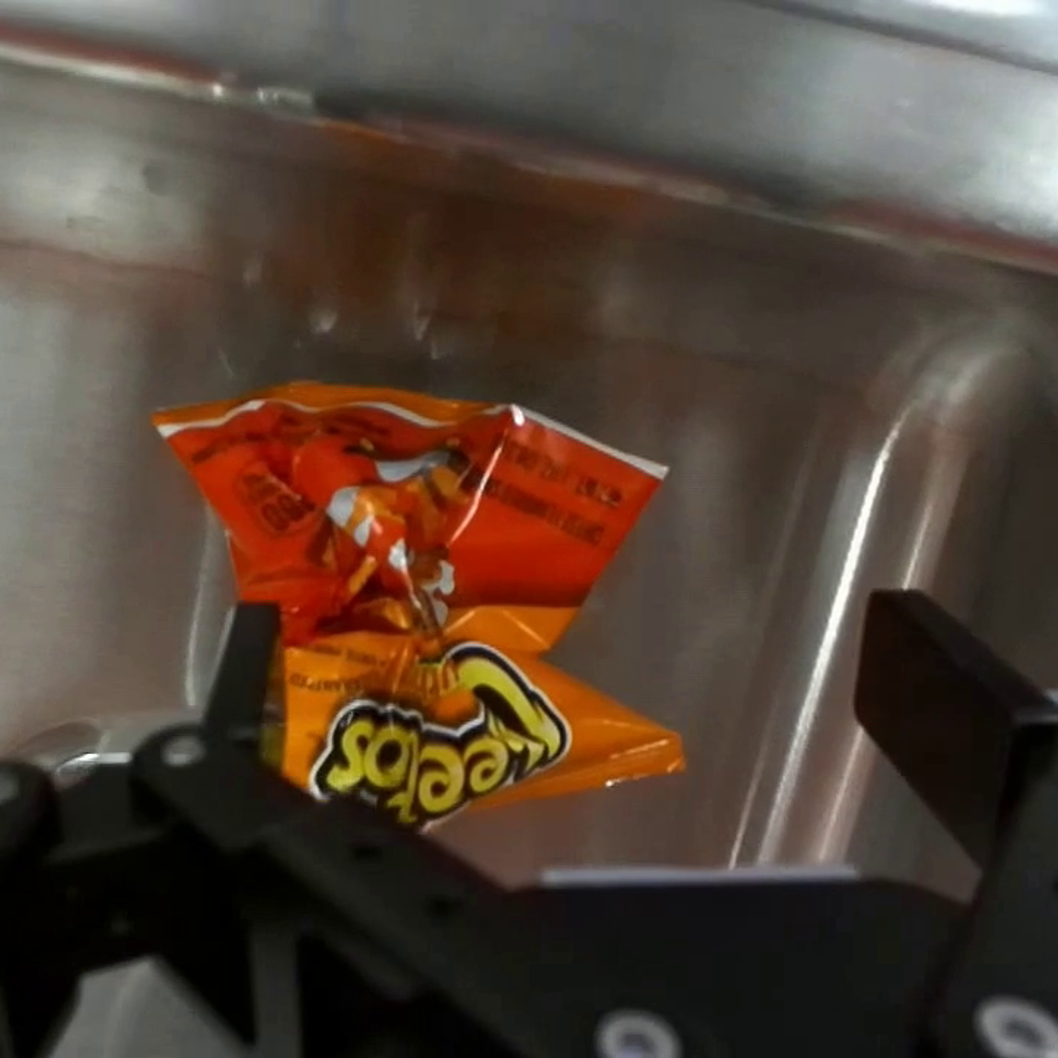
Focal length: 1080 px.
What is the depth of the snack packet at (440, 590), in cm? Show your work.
True size ≈ 9.1 cm
Endpoints: (397, 391), (485, 799)
Size in pixels = √((485 - 397)² + (799 - 391)²) = 417 px
Depth = focal length × true size / size in pixels = 1080 × 9.1 / 417 = 23.6 cm
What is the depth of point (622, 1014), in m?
0.071
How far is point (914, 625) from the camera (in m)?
0.144
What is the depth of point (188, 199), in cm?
25.5
